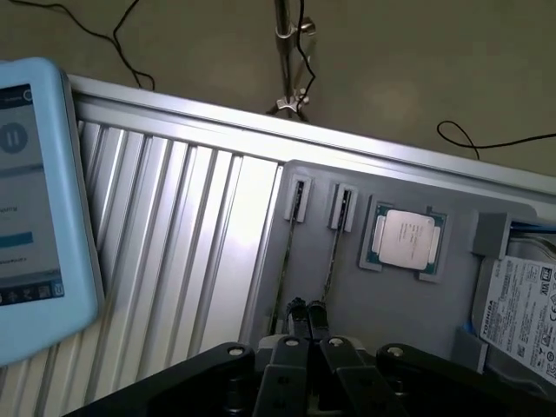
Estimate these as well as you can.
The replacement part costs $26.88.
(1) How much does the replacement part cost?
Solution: $26.88
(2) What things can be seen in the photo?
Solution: Light-blue handheld device, processor chip, two thin sticks in slots, labelled drive, cables, metal stand, ridged metal surface
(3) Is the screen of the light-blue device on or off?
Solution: On
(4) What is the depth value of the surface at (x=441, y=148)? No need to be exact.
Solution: Around 44 in
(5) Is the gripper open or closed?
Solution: The gripper looks closed, with its fingertips close together.
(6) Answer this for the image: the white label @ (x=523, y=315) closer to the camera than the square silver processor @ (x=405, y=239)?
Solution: Yes
